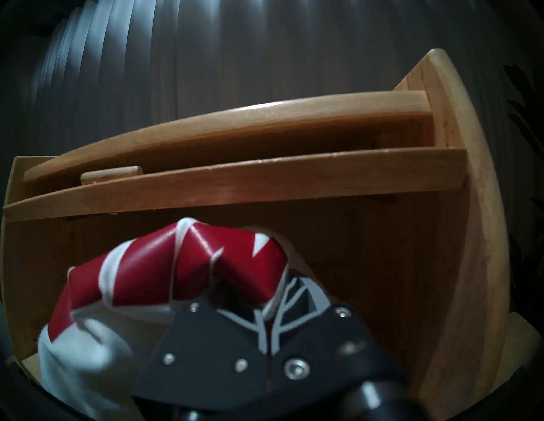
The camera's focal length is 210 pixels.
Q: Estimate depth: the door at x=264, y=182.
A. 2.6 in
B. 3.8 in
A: B
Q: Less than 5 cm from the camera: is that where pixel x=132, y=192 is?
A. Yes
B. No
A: B
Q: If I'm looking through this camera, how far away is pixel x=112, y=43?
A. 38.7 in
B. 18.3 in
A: A
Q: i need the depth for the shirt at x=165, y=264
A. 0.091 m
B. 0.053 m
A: A
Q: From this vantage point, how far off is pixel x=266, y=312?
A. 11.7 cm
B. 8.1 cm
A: B
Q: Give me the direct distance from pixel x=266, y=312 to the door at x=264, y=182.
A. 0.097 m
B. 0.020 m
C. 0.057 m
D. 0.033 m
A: C
